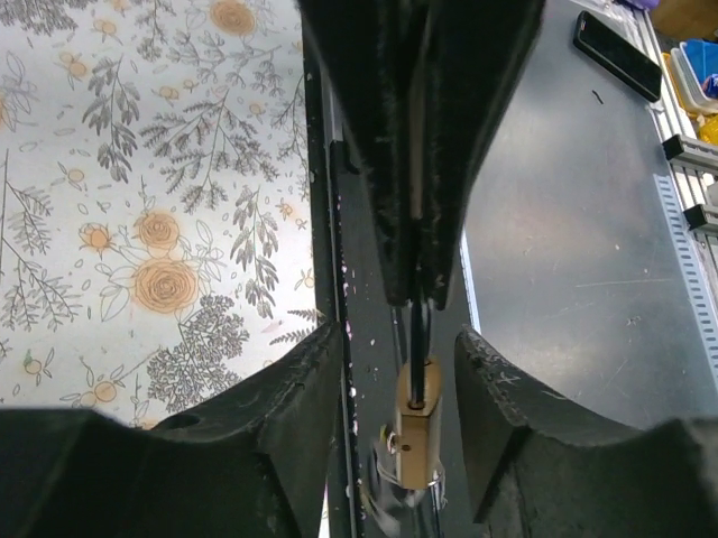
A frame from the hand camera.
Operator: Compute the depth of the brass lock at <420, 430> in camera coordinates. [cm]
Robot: Roughly 12.4 centimetres.
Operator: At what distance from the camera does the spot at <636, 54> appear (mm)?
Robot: Its depth is about 686 millimetres.
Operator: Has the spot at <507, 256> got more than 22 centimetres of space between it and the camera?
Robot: Yes.
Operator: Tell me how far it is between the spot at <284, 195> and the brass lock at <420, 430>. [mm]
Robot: The distance is about 311 millimetres.
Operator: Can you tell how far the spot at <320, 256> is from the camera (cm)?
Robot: That's 40.1 centimetres.
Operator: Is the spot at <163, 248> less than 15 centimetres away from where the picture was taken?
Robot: No.
